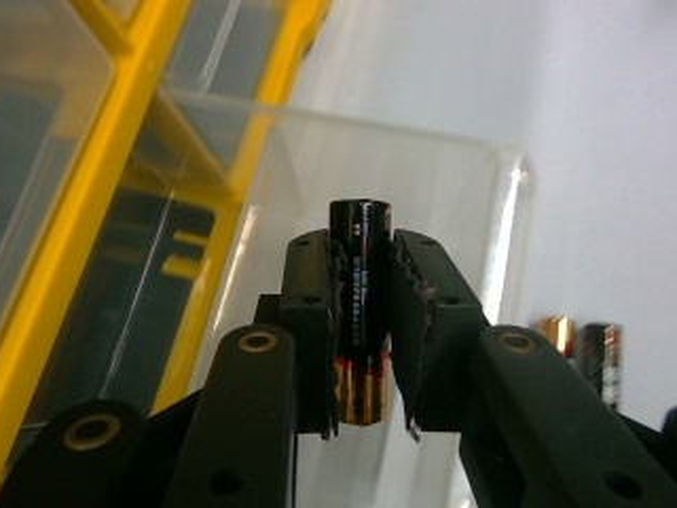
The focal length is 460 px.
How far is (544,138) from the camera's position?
23.9 centimetres

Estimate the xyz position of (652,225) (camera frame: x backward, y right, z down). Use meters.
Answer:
(-0.221, 0.147, -0.013)

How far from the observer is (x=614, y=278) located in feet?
0.707

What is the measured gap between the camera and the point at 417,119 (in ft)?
0.817

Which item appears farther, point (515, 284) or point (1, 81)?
point (515, 284)

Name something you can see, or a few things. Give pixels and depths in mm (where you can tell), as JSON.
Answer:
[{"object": "open drawer", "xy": [432, 180], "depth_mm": 154}, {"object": "battery", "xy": [358, 307]}]

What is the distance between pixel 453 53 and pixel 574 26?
67 millimetres

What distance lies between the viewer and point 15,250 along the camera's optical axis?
10.6 cm

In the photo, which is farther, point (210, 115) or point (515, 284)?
point (515, 284)

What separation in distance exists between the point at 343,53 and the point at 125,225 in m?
0.155

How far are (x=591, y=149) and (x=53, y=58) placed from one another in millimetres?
234

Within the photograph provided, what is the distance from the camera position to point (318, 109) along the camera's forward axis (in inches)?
10.11

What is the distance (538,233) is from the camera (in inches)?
8.84

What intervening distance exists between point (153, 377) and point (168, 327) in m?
0.023

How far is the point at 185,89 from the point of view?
5.78 inches

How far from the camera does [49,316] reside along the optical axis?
0.112 meters

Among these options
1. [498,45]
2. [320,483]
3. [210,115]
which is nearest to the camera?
[210,115]

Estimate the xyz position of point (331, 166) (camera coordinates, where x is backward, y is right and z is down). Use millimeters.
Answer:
(-160, -3, -31)
